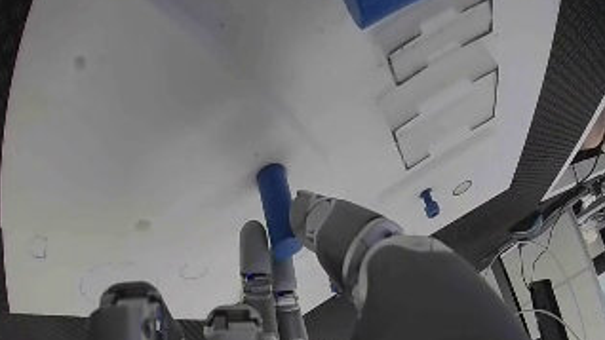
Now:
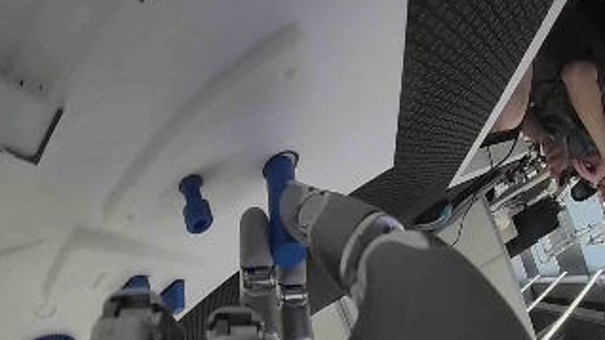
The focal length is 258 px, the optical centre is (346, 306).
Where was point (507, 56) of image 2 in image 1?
[583, 113]
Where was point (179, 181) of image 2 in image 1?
[420, 185]
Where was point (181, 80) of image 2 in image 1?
[449, 142]
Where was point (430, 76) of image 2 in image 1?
[538, 133]
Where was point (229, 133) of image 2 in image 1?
[450, 165]
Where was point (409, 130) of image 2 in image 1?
[523, 162]
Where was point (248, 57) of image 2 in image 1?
[472, 135]
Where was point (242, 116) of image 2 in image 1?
[459, 158]
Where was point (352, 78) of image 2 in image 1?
[504, 141]
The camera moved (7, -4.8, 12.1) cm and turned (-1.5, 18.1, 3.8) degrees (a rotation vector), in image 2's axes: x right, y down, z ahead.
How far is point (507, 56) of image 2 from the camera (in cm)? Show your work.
Match in image 1: (583, 113)
Lens distortion: too large to triangulate
Depth: about 14.3 cm
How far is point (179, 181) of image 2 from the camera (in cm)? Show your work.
Match in image 1: (420, 185)
Lens distortion: too large to triangulate
Depth: about 10.3 cm
